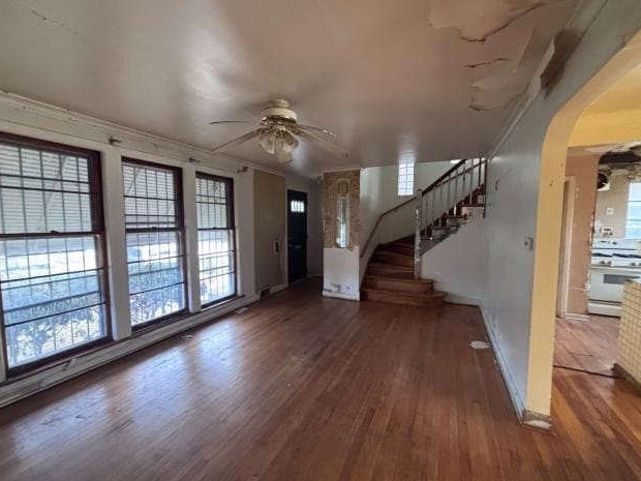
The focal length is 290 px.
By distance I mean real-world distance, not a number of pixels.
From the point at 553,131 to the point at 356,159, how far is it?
2.95 m

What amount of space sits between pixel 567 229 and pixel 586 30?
11.6ft

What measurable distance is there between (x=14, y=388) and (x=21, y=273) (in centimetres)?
90

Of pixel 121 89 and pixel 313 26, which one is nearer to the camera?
pixel 313 26

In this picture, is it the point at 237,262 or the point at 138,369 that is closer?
the point at 138,369

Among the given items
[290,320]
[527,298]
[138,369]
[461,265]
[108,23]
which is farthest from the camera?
[461,265]

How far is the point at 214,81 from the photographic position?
192 centimetres

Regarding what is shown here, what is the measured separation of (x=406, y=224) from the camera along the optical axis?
6809 millimetres

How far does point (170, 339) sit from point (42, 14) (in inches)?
123

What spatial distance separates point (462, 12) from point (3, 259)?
3.36 m

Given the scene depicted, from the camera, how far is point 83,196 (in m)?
2.77

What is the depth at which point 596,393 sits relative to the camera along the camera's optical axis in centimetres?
233

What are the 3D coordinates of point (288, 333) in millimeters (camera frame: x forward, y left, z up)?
(3618, 395, -1168)

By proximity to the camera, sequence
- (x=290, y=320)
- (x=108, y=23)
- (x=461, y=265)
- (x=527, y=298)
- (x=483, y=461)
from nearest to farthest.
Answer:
(x=108, y=23) < (x=483, y=461) < (x=527, y=298) < (x=290, y=320) < (x=461, y=265)

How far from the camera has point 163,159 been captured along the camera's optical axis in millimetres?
3442

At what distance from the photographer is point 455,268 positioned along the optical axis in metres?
4.90

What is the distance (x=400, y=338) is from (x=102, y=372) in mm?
3094

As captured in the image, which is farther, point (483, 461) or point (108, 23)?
point (483, 461)

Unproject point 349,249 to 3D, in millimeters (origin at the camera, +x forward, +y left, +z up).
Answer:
(5147, -525, -167)

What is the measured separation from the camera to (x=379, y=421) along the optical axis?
6.64 ft

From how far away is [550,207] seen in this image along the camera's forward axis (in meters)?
1.80

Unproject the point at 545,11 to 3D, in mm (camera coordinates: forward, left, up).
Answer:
(1298, -999, 1015)

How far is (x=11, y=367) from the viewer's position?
2.30 meters
